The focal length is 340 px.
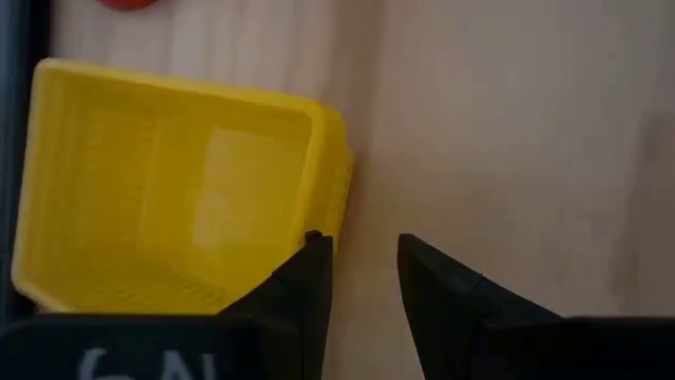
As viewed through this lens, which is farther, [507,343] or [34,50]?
[34,50]

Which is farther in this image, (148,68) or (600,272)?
(148,68)

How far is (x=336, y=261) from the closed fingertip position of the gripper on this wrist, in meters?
0.07

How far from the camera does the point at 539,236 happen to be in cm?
14.3

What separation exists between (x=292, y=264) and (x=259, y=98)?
8.2 centimetres

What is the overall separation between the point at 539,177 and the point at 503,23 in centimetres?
6.8

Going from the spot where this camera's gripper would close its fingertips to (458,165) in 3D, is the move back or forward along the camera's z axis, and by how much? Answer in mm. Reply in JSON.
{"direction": "forward", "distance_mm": 46}

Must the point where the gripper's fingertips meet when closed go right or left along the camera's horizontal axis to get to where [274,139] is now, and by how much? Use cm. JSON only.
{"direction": "left", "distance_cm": 4.9}

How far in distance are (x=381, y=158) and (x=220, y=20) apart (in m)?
0.14

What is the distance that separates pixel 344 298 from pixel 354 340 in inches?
0.88

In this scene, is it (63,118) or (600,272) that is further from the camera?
(63,118)

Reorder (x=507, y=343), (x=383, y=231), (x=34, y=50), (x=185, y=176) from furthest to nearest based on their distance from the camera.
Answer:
(x=34, y=50), (x=185, y=176), (x=383, y=231), (x=507, y=343)

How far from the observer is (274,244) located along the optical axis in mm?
201

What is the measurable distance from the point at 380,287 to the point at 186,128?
0.16 metres

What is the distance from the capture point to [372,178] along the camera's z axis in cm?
17.2

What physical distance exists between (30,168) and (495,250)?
241mm

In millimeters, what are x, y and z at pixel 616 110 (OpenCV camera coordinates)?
(107, -32, 131)

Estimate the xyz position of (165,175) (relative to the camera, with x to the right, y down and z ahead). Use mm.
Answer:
(-122, -12, 237)

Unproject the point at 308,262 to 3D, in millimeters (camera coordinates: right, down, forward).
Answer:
(-8, 17, 83)

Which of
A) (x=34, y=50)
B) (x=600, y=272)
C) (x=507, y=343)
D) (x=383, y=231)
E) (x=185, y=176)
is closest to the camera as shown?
(x=507, y=343)

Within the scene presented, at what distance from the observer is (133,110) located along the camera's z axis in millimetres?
220

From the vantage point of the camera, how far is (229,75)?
8.14 inches

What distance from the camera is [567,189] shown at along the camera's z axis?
138 millimetres

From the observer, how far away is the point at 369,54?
17.1 cm

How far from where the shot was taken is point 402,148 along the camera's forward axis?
165mm

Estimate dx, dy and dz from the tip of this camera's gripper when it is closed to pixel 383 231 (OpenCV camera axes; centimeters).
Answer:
(1.1, 0.0, 6.1)

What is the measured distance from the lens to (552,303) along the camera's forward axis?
14.2 cm
